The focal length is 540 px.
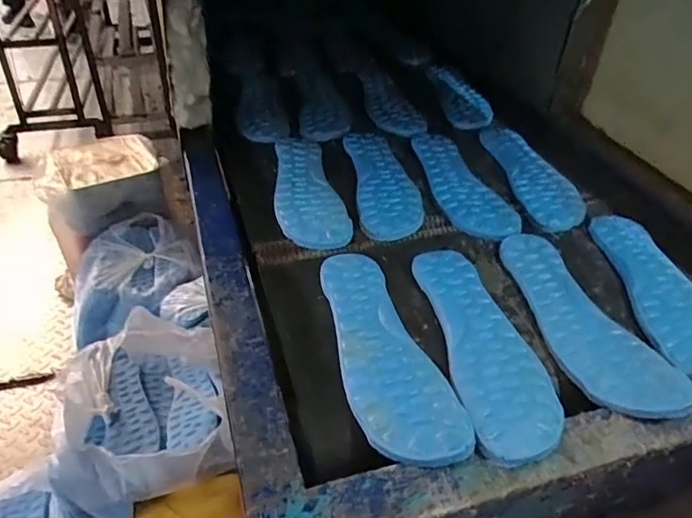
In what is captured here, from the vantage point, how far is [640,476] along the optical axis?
42.8 cm

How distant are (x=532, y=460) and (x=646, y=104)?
2.129 feet

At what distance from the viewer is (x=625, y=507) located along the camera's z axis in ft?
1.54

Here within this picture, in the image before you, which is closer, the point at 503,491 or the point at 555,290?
the point at 503,491

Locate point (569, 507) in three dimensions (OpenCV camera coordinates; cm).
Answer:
(17.7, 19.7, 43.1)

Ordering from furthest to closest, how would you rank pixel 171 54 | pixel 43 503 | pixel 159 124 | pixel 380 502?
pixel 159 124 → pixel 43 503 → pixel 171 54 → pixel 380 502

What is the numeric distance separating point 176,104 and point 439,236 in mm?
368

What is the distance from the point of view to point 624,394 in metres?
0.44

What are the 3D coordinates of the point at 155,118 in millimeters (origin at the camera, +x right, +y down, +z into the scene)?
(-714, -526, 1989)

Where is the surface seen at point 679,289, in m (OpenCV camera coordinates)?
(0.333, 0.030, 0.547)

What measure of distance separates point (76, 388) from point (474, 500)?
0.65m

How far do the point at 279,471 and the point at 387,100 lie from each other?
66.4 centimetres

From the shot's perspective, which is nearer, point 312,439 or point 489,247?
point 312,439

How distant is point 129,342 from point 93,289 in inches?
14.37

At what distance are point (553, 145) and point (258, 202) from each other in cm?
47.6

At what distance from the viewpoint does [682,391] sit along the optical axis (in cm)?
43.6

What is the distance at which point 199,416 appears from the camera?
2.583 feet

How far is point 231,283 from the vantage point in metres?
0.53

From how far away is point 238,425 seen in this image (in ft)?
1.33

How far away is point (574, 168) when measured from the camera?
840 mm

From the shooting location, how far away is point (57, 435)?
744 mm

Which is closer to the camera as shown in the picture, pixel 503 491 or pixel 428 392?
pixel 503 491

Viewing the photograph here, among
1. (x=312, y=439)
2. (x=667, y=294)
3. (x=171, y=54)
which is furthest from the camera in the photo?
(x=171, y=54)
